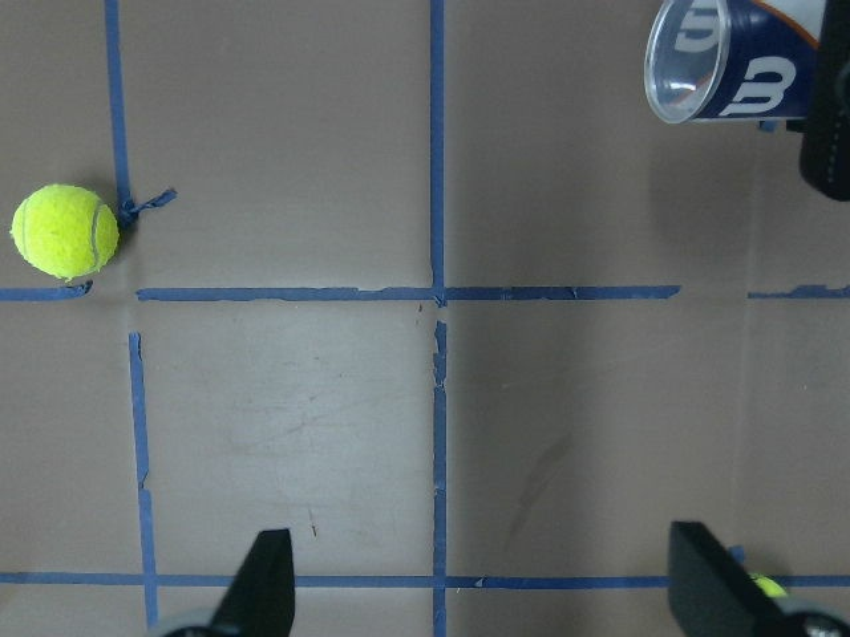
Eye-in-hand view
Moving forward 200 millimetres along where it's aimed, does the hand stay short of the tennis ball bucket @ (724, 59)?
A: Yes
B: No
B
Alignment to the tennis ball bucket, two components please: lateral and vertical.
A: left 137 millimetres, then down 174 millimetres
B: right 137 millimetres, then down 174 millimetres
C: left 137 millimetres, then up 174 millimetres
D: right 137 millimetres, then up 174 millimetres
D
